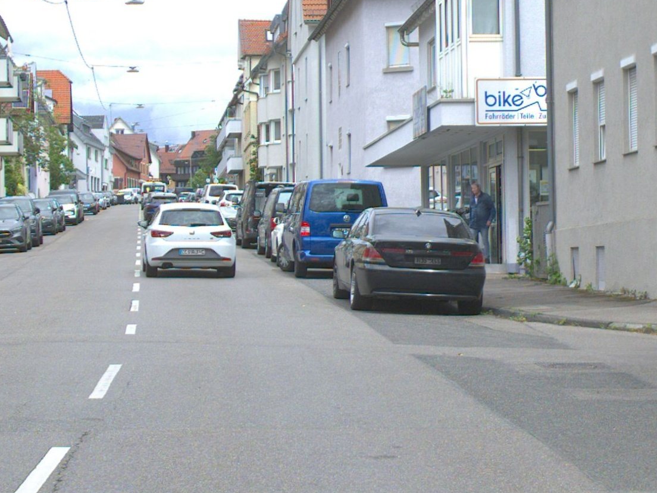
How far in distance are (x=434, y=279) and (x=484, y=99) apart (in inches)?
506

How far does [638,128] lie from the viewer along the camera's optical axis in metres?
30.4

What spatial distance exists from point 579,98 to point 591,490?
946 inches

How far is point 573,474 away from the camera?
11.7 meters

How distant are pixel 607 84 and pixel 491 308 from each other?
517 cm

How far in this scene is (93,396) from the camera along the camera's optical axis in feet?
51.8

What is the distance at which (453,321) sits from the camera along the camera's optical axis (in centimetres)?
2690

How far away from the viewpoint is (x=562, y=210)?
3745 centimetres

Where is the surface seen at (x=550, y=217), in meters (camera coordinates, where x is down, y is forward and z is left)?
(-0.54, 38.16, -4.15)

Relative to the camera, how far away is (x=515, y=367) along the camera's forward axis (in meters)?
19.1

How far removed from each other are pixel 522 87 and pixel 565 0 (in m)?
2.24

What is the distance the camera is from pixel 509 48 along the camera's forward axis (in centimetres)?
4147

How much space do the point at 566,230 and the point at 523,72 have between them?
23.6 ft

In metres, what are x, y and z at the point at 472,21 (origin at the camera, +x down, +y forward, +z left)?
(-4.65, 42.33, -3.00)

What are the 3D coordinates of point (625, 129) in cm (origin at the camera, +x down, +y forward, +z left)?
(-179, 3133, -457)

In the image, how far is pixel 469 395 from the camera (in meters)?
16.3

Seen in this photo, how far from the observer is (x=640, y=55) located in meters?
30.2
